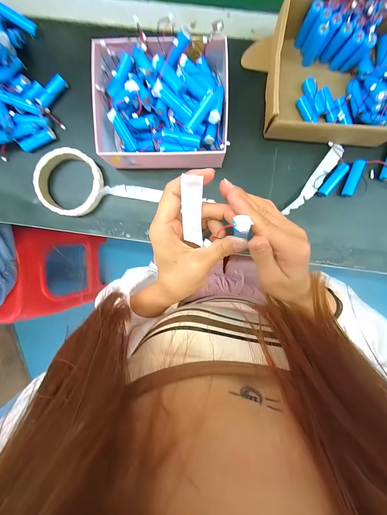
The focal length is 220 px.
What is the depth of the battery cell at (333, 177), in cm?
31.2
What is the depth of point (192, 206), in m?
0.190
